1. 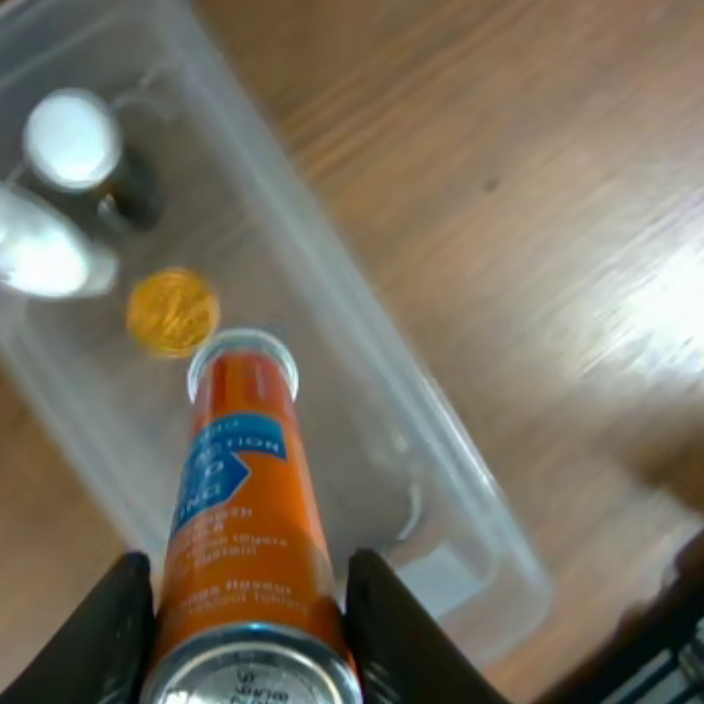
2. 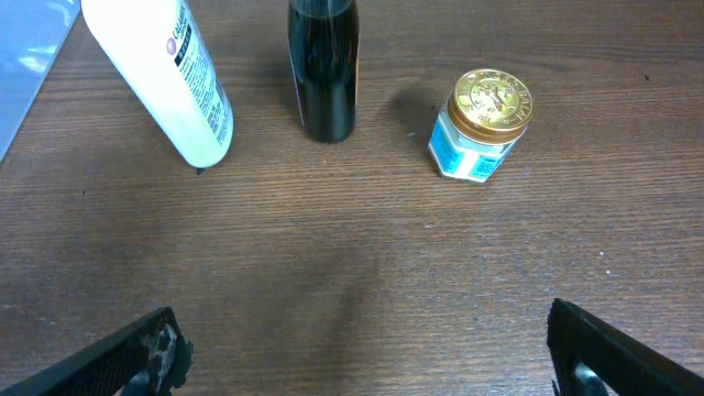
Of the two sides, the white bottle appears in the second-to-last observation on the left.
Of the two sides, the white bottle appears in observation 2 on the left.
